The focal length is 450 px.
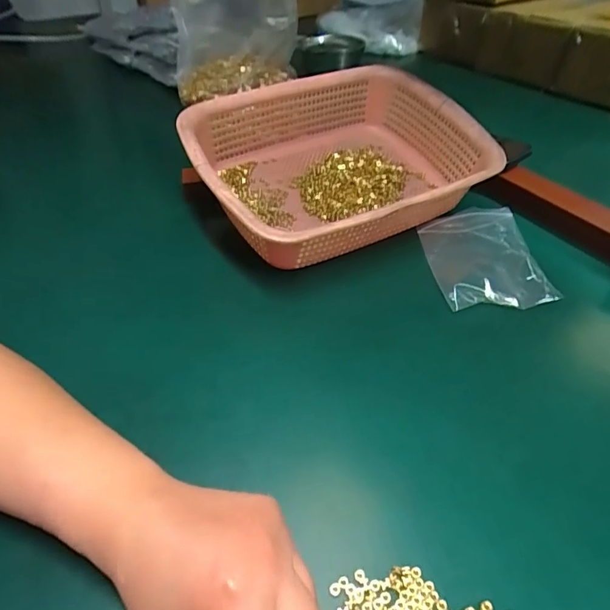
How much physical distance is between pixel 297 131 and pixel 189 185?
14.5cm

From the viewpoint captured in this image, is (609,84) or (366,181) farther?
(609,84)

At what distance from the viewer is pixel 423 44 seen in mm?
1014

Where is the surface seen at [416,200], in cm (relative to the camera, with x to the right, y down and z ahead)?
(10.3, -9.6, 41.8)

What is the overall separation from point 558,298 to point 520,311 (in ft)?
0.105

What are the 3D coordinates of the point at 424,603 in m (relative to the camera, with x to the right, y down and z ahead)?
(0.061, 0.152, 0.231)

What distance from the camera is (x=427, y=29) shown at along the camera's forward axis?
3.203 ft

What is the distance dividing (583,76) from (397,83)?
1.492 ft

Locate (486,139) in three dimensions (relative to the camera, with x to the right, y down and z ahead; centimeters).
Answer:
(19.5, -17.8, 48.6)

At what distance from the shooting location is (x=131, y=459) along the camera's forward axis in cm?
24.4

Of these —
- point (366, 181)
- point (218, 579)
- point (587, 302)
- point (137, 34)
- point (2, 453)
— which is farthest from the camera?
point (137, 34)

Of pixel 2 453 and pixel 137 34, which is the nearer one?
pixel 2 453

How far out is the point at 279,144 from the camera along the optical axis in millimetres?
538

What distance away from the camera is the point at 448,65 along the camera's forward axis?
2.900 feet

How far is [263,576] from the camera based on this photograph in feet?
0.624

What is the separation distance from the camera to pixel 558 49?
766 mm

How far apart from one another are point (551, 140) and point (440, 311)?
2.093 feet

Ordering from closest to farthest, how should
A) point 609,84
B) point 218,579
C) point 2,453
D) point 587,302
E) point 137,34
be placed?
point 218,579 → point 2,453 → point 587,302 → point 609,84 → point 137,34

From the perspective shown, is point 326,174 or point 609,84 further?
point 609,84

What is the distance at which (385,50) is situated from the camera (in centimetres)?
97.2

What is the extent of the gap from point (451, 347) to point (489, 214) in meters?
0.156

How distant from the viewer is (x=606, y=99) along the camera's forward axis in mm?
762

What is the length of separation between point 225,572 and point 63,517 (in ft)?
0.298
